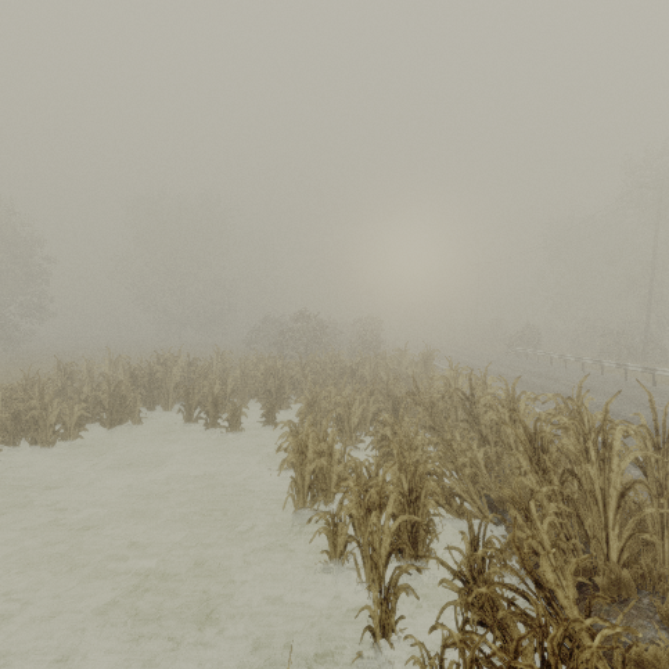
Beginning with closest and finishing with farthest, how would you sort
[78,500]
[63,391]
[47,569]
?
[47,569] → [78,500] → [63,391]

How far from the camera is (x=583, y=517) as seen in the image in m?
5.09

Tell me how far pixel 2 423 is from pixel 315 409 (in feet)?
26.1

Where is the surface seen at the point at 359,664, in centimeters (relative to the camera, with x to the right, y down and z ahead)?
(29, 350, 495)

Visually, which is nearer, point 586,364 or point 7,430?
point 7,430

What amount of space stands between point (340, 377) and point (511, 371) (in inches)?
412

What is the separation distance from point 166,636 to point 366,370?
40.4 feet

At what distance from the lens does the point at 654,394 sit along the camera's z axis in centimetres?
1594

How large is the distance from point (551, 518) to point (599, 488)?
33.5 inches

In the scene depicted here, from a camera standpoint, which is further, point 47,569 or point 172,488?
point 172,488

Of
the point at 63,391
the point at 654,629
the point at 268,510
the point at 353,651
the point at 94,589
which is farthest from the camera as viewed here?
the point at 63,391

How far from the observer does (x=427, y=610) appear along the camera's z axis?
580 centimetres

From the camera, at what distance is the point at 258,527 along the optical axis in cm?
820

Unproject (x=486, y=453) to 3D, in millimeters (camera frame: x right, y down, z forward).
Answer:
(2914, 2243, 8401)

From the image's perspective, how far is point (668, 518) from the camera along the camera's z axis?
5.13m

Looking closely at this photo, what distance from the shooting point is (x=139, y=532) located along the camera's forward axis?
318 inches

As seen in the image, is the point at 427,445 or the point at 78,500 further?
the point at 78,500

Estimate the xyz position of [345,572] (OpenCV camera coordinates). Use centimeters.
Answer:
(17, 315, 610)
